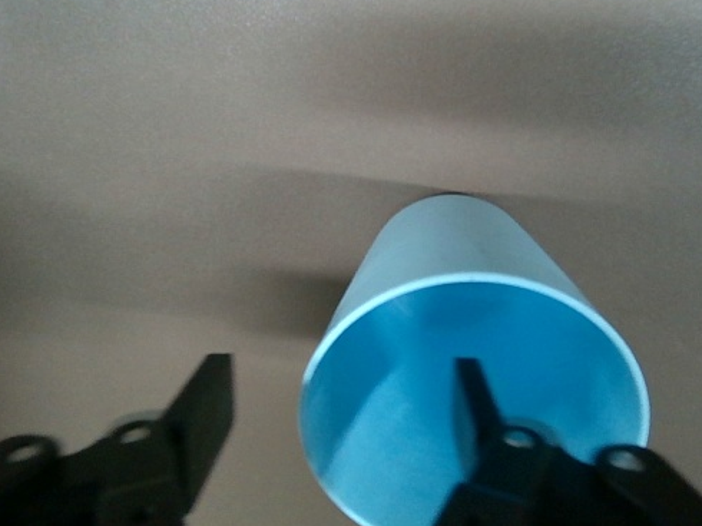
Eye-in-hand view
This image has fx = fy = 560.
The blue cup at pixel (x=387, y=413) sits 1.5cm from the gripper's fingertips.
